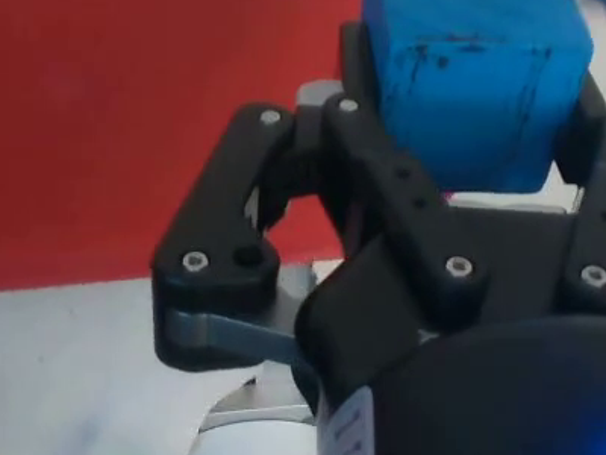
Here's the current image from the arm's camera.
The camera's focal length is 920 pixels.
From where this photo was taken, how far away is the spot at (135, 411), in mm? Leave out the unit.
603
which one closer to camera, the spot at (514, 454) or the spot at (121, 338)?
spot at (514, 454)
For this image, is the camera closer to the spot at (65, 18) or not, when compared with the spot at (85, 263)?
yep
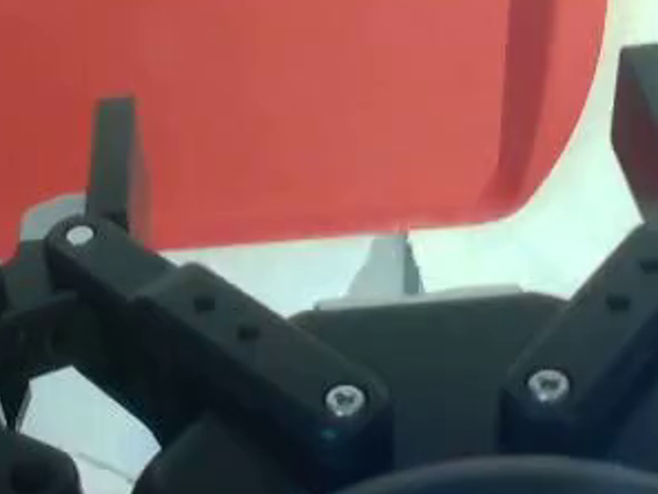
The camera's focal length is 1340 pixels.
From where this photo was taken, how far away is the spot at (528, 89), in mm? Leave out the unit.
644
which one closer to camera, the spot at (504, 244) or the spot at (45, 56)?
spot at (45, 56)
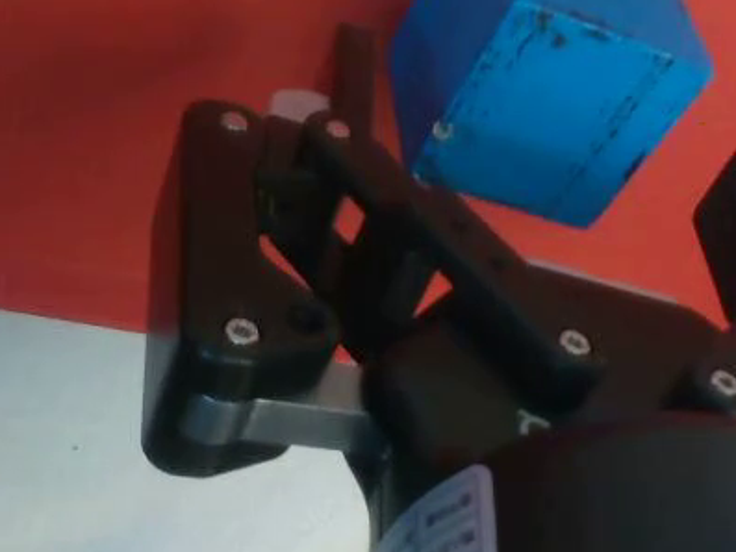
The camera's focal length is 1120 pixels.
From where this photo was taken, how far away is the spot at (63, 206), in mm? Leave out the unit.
318
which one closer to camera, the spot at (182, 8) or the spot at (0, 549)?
spot at (182, 8)
